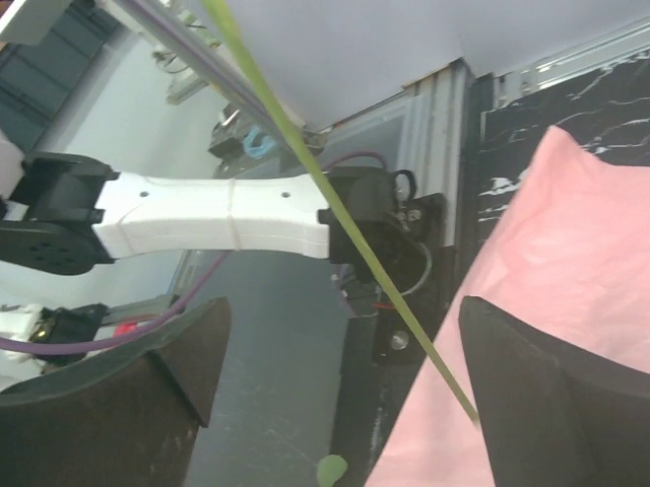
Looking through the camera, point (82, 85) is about 2185 mm away.
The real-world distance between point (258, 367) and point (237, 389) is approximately 43 mm.
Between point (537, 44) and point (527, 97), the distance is 104 mm.
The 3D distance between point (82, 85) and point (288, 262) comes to 2063 mm.
